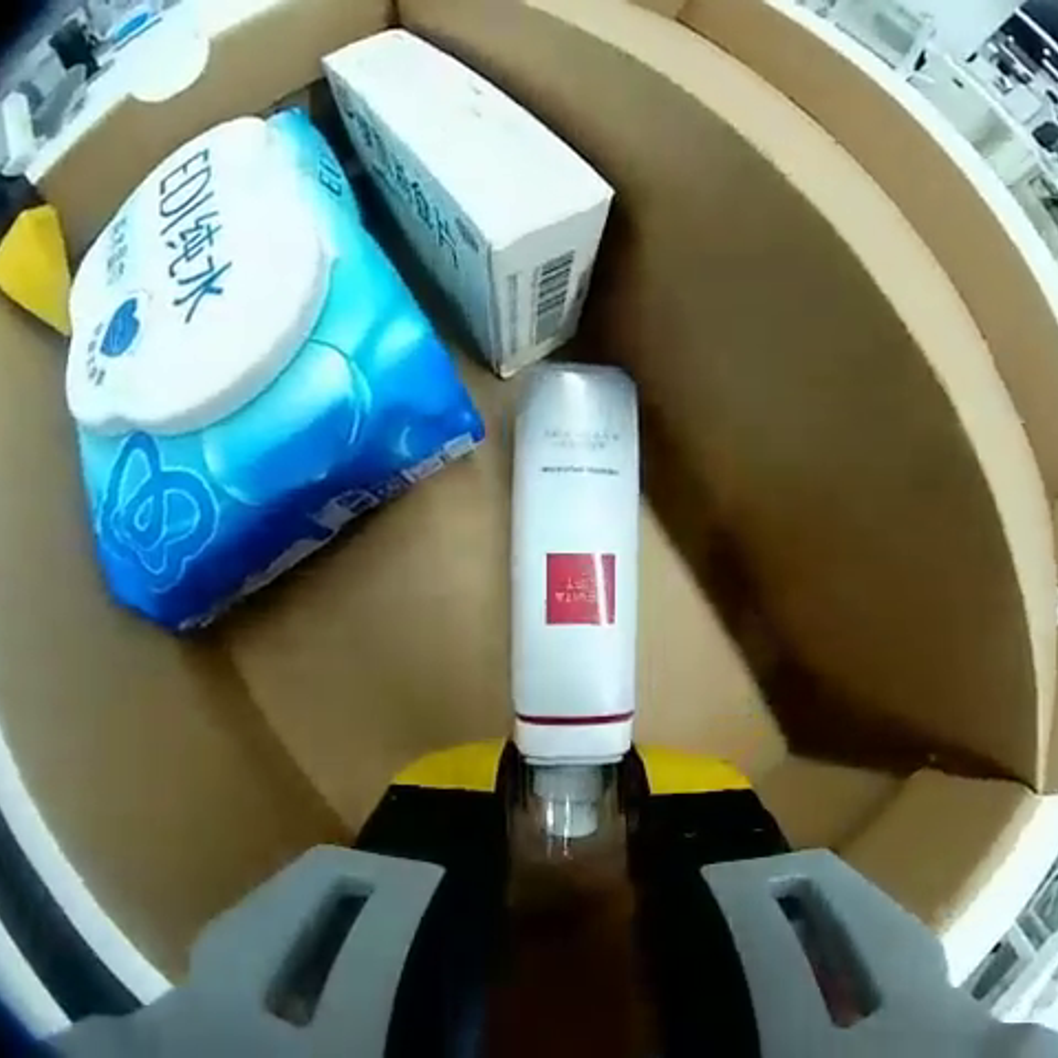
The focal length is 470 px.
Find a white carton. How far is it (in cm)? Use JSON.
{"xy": [499, 208], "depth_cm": 6.7}
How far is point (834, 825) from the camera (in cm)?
8.7
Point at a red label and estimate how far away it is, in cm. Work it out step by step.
Position in the image: (580, 585)
Endpoints: (579, 554), (579, 622)
Span in the image = 622 − 554 = 68 px
True span ≈ 1.5 cm
Depth = focal length × true span ÷ span in the image = 470 × 1.5 ÷ 68 = 10.4 cm
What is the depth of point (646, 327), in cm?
10.2
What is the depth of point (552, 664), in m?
0.10
